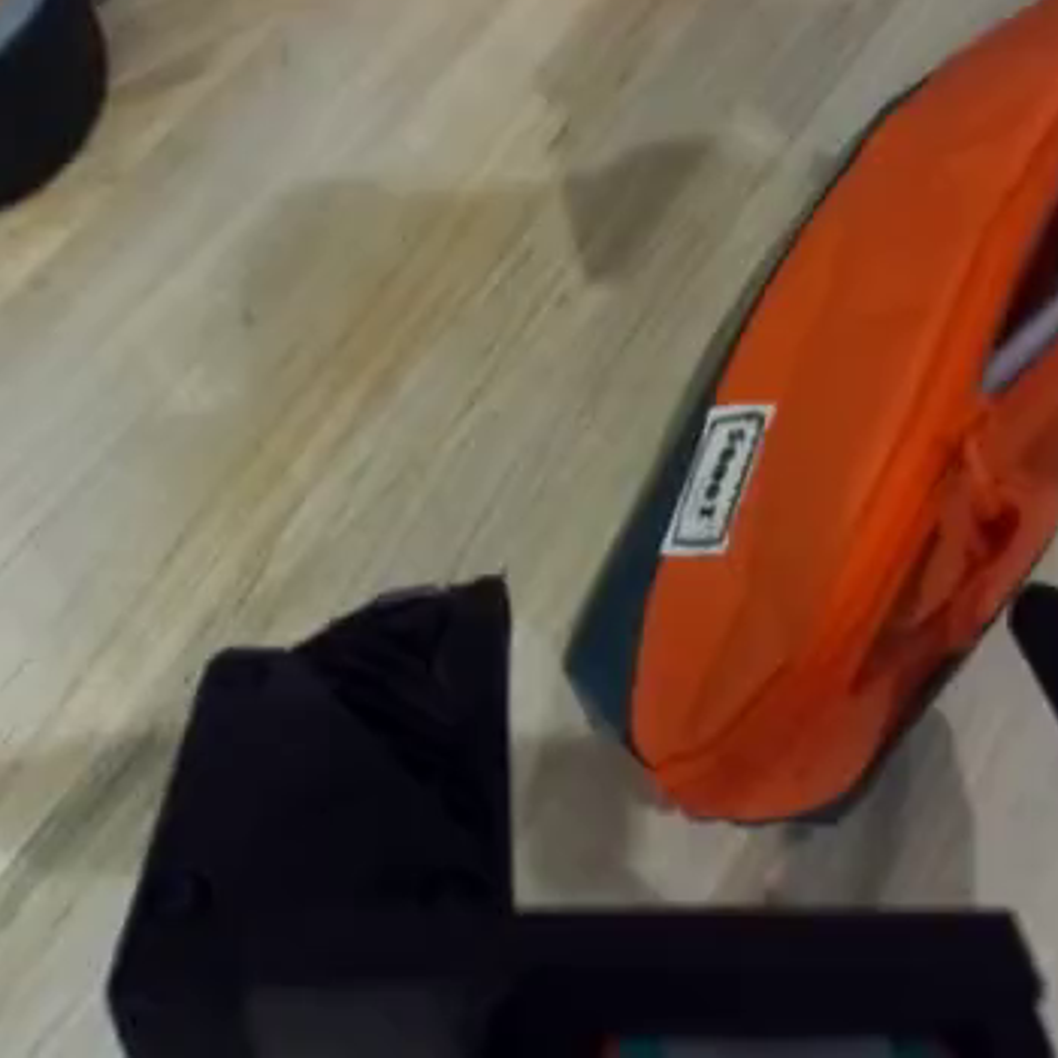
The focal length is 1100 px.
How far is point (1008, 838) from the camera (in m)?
0.276
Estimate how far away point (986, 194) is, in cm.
20.9
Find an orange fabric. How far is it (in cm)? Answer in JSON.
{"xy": [908, 488], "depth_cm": 19.6}
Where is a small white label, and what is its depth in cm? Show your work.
Pixel: (736, 424)
Endpoints: (692, 553), (743, 405)
Span in pixels = sqrt((743 - 692)^2 + (553 - 405)^2) = 157 px
True span ≈ 3.5 cm
Depth = focal length * true span / span in pixels = 1100 * 3.5 / 157 = 24.5 cm
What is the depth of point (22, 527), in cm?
26.4
